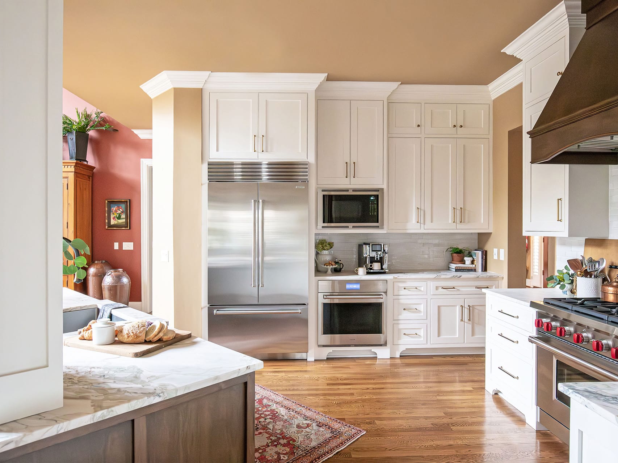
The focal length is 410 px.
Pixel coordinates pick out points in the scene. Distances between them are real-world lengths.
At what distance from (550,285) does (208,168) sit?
304 centimetres

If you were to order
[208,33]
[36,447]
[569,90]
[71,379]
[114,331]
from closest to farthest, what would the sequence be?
[36,447] < [71,379] < [114,331] < [569,90] < [208,33]

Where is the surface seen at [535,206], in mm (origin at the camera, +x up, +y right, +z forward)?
(184, 1657, 2926)

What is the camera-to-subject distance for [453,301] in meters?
4.04

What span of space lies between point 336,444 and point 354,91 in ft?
10.4

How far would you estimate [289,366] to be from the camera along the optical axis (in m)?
3.80

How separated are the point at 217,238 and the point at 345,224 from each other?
1.26m

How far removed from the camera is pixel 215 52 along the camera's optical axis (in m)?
3.39

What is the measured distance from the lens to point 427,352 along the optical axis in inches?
162

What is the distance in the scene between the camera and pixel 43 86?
1148mm

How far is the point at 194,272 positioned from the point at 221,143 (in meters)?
1.26

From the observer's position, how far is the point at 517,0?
255 centimetres

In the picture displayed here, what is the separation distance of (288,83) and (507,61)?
197 cm

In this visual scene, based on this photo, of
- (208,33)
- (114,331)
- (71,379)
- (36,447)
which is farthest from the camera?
(208,33)

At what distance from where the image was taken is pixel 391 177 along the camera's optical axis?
13.7 feet

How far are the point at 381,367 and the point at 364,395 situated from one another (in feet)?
2.25

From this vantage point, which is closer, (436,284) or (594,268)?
(594,268)

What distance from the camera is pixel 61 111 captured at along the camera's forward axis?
1.21 metres

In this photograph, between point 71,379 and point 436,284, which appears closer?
point 71,379

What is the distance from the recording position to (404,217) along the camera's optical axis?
4.19 metres

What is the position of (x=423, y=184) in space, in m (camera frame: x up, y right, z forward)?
(0.49, 1.19, 4.20)

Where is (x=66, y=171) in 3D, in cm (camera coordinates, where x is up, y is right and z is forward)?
(79, -322, 550)

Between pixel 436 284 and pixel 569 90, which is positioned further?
pixel 436 284
